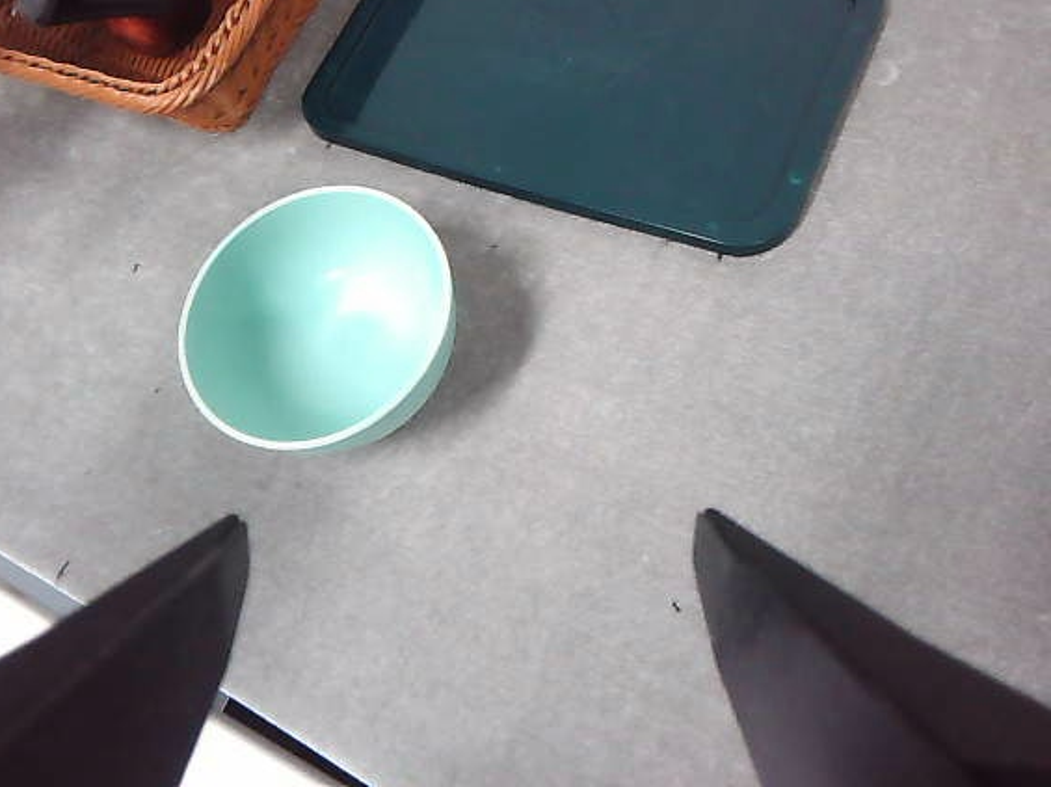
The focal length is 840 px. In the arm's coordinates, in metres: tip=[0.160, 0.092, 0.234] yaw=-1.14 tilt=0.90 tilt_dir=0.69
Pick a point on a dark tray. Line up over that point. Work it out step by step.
Dark tray: pixel (605, 71)
Where the gripper would land: (644, 688)
Offset right in the picture: about 0.007 m, after correcting for the viewing angle (in raw pixels, the point is left of the landing spot)
Offset up in the picture: about 0.284 m
Picture right, in the arm's axes = (cos(yaw), sin(yaw)) = (cos(-1.14), sin(-1.14)) = (0.418, -0.909)
Picture up, in the arm's axes = (-sin(yaw), cos(yaw)) = (0.909, 0.418)
Move = offset right * picture right + offset up * picture up = 0.007 * (0.418, -0.909) + 0.284 * (0.909, 0.418) = (0.261, 0.112) m
New position = tip + move = (0.160, 0.092) + (0.261, 0.112) = (0.421, 0.204) m
Length of the move = sqrt(0.261^2 + 0.112^2) = 0.284 m
Lined up to begin with (within 0.02 m)? 0.284 >= 0.02, so no
